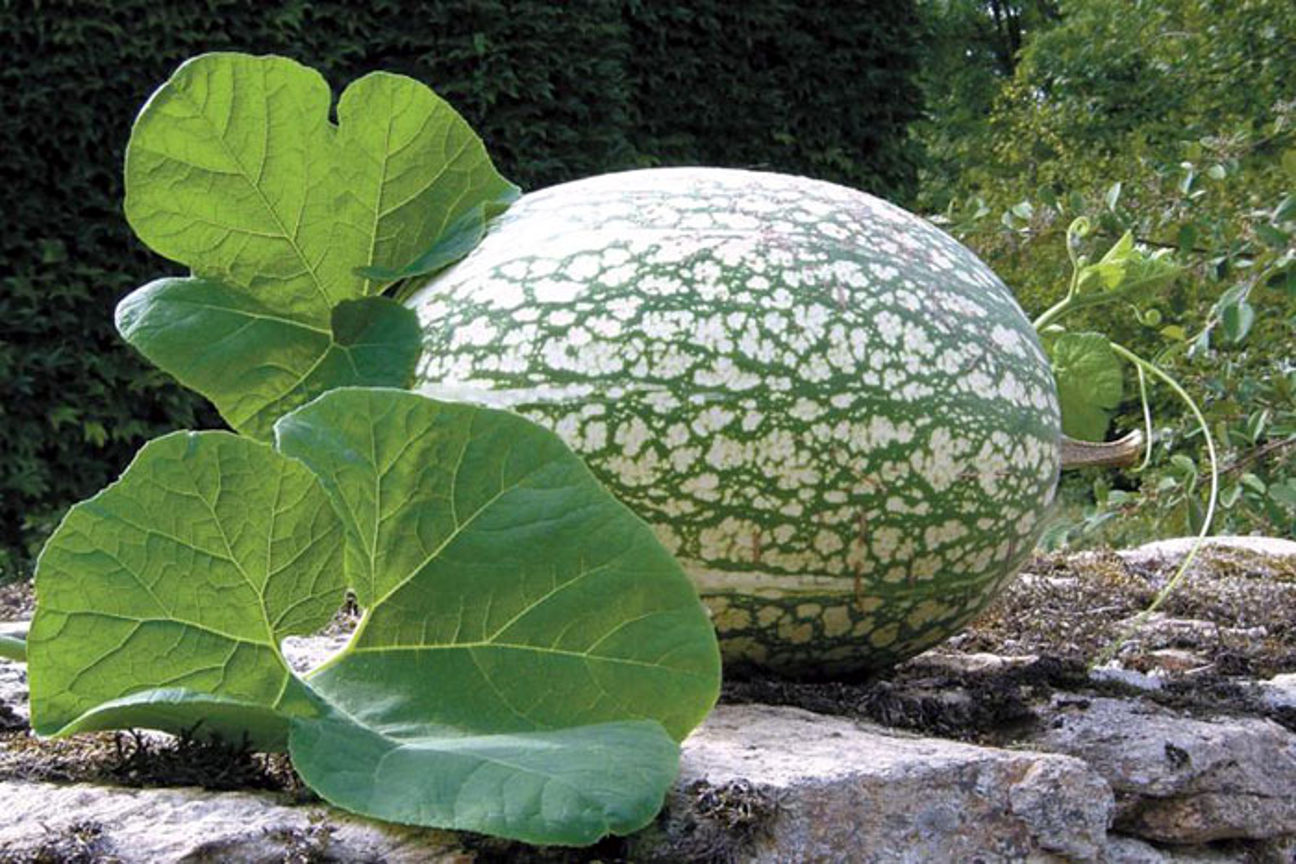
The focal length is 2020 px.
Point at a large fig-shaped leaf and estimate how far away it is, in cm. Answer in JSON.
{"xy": [445, 639], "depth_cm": 66.0}
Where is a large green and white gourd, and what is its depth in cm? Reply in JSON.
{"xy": [771, 396], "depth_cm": 75.6}
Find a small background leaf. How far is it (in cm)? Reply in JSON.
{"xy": [1087, 383], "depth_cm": 91.5}
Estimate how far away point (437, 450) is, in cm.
64.2
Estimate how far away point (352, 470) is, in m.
0.641
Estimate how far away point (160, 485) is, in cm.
62.2
